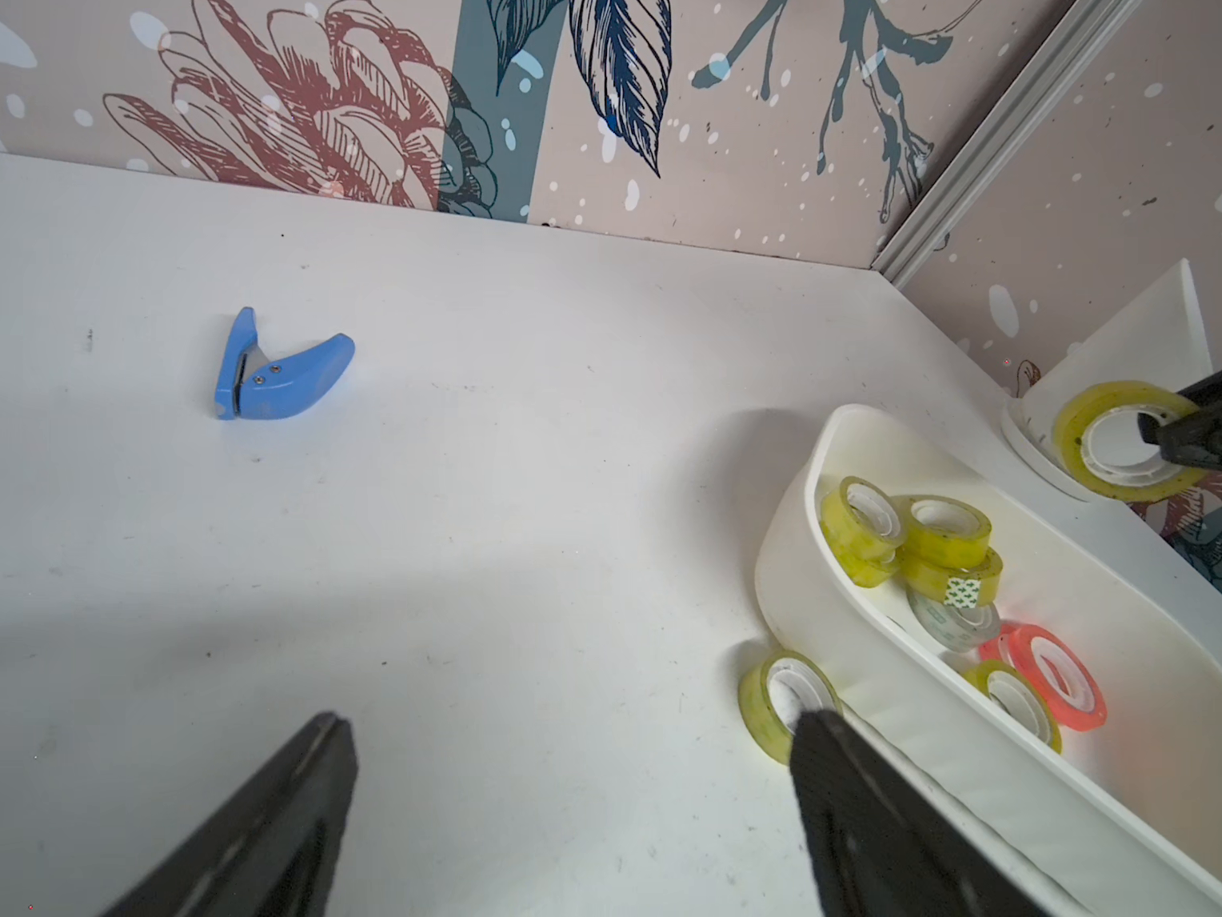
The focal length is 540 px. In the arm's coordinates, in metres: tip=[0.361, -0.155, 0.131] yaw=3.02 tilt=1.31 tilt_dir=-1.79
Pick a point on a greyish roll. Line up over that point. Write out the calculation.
Greyish roll: pixel (952, 617)
Where the gripper would land: (448, 871)
Error right in the picture ~ 0.271 m
Error up in the picture ~ 0.123 m
Picture right, in the arm's axes = (cos(yaw), sin(yaw)) = (cos(3.02), sin(3.02)) = (-0.993, 0.121)
Picture up, in the arm's axes = (-sin(yaw), cos(yaw)) = (-0.121, -0.993)
Move = error right * picture right + error up * picture up = 0.271 * (-0.993, 0.121) + 0.123 * (-0.121, -0.993) = (-0.284, -0.089) m
Target = tip + move = (0.361, -0.155) + (-0.284, -0.089) = (0.077, -0.244) m
Distance to move = sqrt((-0.284)**2 + (-0.089)**2) = 0.298 m
Already lined up (within 0.02 m)? 0.298 >= 0.02, so no
